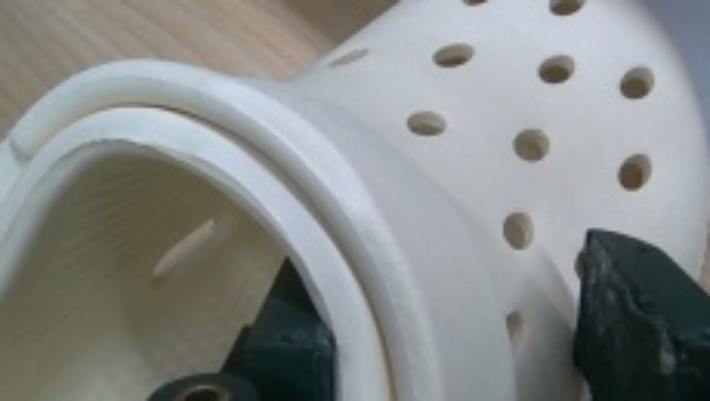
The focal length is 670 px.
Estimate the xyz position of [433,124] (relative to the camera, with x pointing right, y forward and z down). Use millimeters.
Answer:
(13, 109, -12)

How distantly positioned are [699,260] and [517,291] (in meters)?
0.051

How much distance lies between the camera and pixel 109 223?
0.108 meters

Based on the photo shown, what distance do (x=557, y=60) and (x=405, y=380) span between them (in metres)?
0.079

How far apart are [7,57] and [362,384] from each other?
0.205 m

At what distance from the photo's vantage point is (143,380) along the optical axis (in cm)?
13.9

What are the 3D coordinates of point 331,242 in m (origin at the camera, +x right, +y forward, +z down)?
(-0.002, 0.077, 0.005)

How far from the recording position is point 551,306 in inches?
3.74

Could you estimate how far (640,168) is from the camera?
0.380ft

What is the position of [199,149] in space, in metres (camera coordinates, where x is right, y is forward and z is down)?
(-0.019, 0.084, -0.006)

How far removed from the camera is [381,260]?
7.4cm

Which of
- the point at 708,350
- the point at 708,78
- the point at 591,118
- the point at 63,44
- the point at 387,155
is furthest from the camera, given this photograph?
the point at 63,44

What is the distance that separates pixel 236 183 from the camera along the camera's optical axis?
82mm

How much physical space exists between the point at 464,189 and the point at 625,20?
2.47 inches

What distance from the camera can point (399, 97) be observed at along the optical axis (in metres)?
0.109

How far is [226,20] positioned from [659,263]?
18.8cm

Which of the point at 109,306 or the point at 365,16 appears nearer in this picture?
the point at 109,306

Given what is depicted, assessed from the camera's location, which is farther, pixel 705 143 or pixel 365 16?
pixel 365 16

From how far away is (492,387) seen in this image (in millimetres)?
77

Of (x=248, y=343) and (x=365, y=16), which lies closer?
(x=248, y=343)

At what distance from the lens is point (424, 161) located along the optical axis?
0.099 metres

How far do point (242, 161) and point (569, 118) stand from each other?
0.061 metres

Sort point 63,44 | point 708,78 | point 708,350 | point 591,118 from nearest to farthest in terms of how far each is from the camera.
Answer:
point 708,350 → point 591,118 → point 708,78 → point 63,44
